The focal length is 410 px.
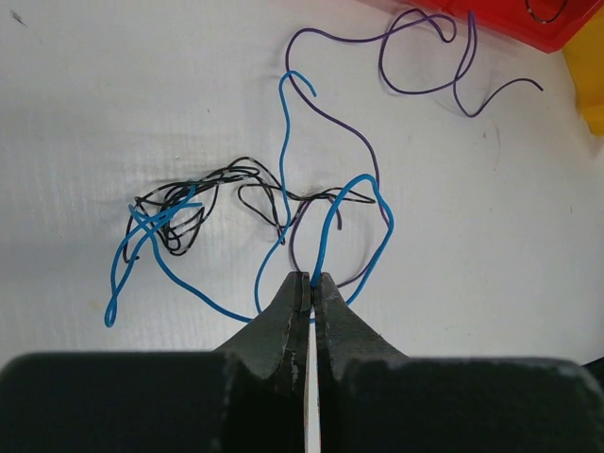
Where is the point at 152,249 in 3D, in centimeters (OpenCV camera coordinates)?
(-7.9, 1.2, 21.4)

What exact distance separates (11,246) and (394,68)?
244mm

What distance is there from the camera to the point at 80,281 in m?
0.200

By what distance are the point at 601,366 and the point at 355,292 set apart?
35.8 cm

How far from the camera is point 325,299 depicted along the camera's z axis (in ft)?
0.358

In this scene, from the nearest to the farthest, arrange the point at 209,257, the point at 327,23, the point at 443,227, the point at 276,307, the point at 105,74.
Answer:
the point at 276,307 < the point at 105,74 < the point at 209,257 < the point at 327,23 < the point at 443,227

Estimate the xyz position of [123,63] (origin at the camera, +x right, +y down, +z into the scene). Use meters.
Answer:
(-0.088, -0.080, 0.201)

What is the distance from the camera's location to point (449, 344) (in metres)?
0.321

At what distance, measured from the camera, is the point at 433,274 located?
30.6cm

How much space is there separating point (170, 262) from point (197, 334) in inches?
1.73

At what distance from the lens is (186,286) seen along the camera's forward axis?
0.223m

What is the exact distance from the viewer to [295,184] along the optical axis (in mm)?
248

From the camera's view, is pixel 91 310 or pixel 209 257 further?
pixel 209 257

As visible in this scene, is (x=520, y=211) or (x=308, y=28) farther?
(x=520, y=211)

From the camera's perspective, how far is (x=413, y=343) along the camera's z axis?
11.92 inches

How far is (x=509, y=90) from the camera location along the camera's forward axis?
329 millimetres

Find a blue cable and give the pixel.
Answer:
(326, 222)

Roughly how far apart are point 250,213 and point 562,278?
0.327 metres
